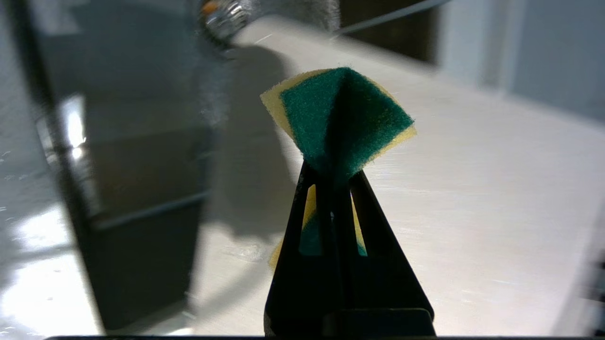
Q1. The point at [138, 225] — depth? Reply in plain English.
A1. The camera is 41.7 centimeters from the point at [138, 225].

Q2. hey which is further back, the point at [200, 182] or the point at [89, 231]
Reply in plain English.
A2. The point at [200, 182], I'd say.

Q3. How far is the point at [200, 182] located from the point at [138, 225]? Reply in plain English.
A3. I'd say 10.7 centimeters.

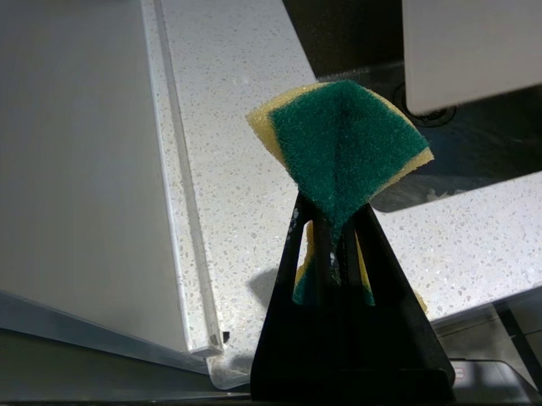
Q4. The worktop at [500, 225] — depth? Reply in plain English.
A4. The camera is 30.2 centimeters from the worktop at [500, 225].

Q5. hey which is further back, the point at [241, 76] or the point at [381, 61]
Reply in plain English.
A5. The point at [381, 61], I'd say.

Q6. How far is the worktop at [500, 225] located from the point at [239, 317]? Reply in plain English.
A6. I'd say 23.5 centimeters.

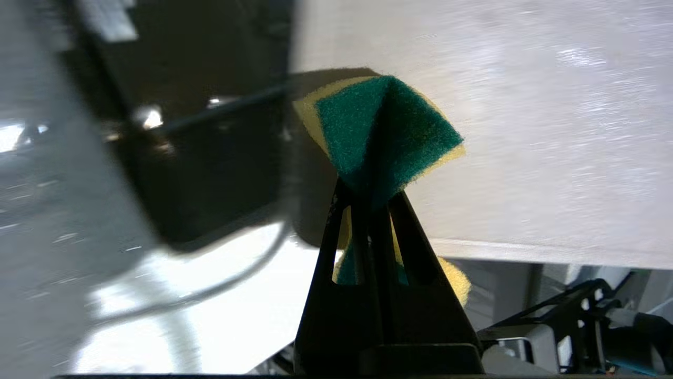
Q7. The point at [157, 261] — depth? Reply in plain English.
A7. The camera is 17.6 centimeters from the point at [157, 261].

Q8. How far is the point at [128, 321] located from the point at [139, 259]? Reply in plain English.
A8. I'd say 3.3 centimeters.

